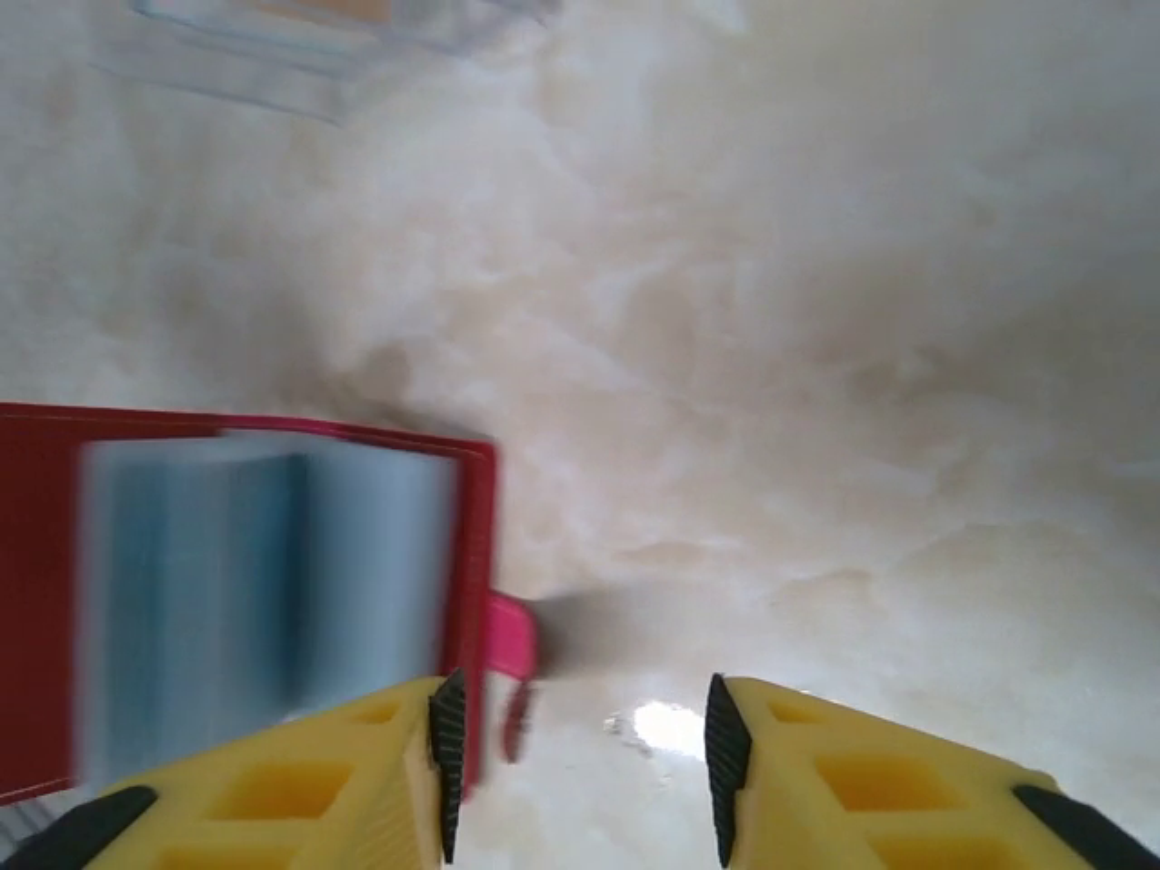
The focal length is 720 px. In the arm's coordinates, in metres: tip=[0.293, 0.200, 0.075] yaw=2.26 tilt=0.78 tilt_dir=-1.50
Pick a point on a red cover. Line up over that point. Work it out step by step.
Red cover: pixel (42, 435)
Going straight down, the gripper lands at: (792, 605)
Offset right in the picture ≈ -0.162 m
Offset up in the picture ≈ 0.035 m
Picture right, in the arm's axes = (cos(yaw), sin(yaw)) = (cos(2.26), sin(2.26)) = (-0.636, 0.772)
Picture up, in the arm's axes = (-sin(yaw), cos(yaw)) = (-0.772, -0.636)
Move = offset right · picture right + offset up · picture up = -0.162 · (-0.636, 0.772) + 0.035 · (-0.772, -0.636) = (0.076, -0.147) m
Goal = tip + move = (0.293, 0.200) + (0.076, -0.147) = (0.369, 0.053) m
Distance to move = √(0.076² + (-0.147)²) = 0.165 m
Lined up already (within 0.02 m)? 0.165 ≥ 0.02, so no
